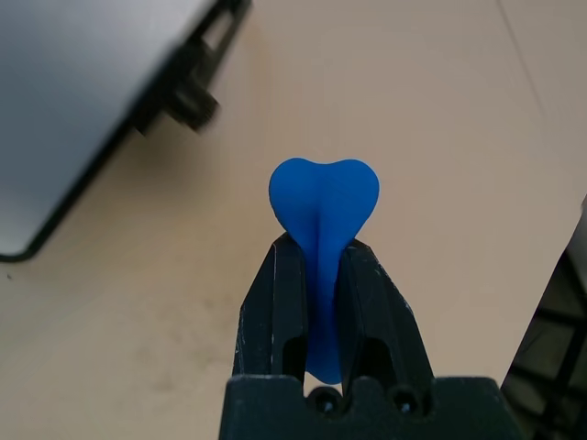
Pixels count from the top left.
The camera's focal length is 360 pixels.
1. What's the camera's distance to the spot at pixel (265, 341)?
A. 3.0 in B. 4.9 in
A
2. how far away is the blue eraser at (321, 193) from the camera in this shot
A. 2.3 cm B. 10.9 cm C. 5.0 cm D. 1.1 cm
B
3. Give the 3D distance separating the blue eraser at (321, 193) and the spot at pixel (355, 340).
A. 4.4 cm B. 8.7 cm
A
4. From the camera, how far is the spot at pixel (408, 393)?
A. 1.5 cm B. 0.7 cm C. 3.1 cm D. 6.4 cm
D
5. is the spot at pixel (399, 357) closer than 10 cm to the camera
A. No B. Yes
B
